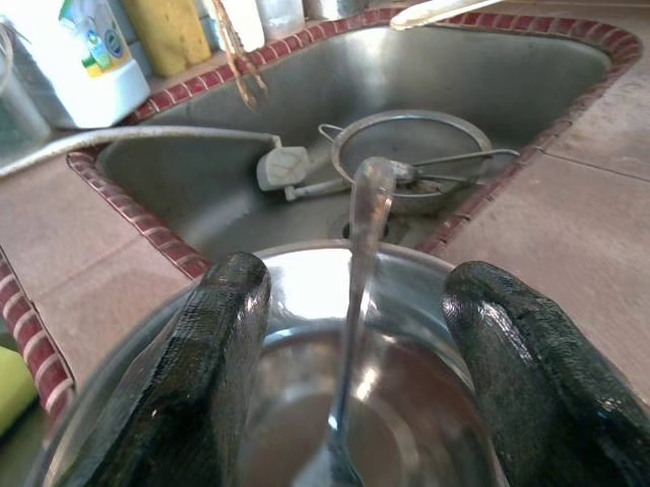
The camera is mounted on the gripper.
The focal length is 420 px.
Less than 100 centimetres from the camera: is that where point 383,31 is?
Yes
What's the depth to point 274,59, in cm?
47.2
What distance is point 141,119 from the camera at, in cm?
38.9
point 575,220 further from lens than point 21,230
No
